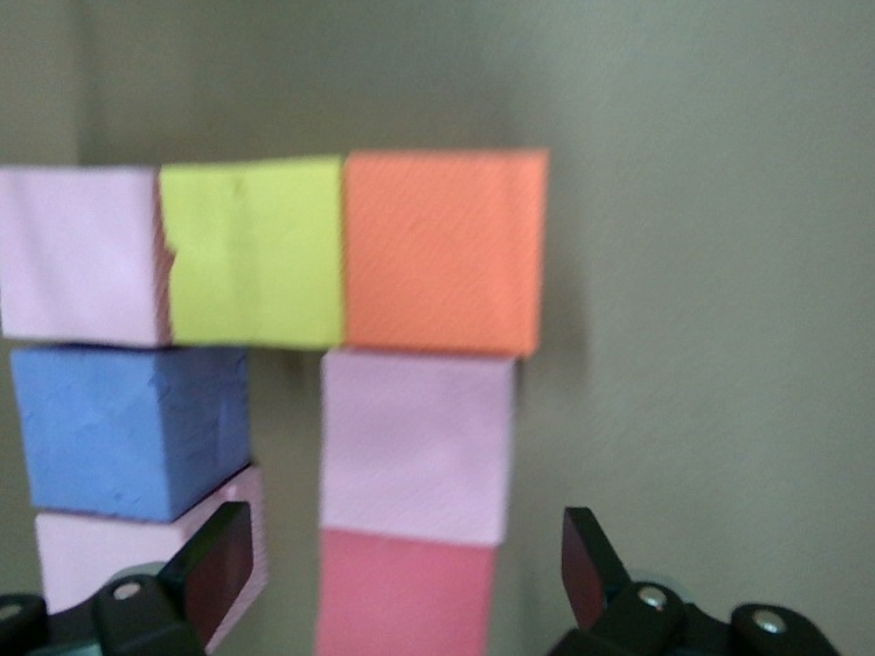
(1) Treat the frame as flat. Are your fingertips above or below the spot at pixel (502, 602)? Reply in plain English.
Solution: The fingertips appear above the spot at pixel (502, 602) in the frame.
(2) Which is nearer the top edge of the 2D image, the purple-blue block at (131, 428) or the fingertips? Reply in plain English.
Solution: The purple-blue block at (131, 428) is closer to the top edge than the fingertips.
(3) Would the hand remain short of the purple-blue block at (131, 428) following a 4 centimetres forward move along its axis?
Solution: No.
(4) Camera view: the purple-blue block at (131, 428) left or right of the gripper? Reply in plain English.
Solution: Horizontally, the purple-blue block at (131, 428) is offset from the gripper to the left.
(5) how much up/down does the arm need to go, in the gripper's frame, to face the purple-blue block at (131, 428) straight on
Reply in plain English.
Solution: The gripper-frame vertical offset from the gripper line to the purple-blue block at (131, 428) comes out to 2.6 centimetres up.
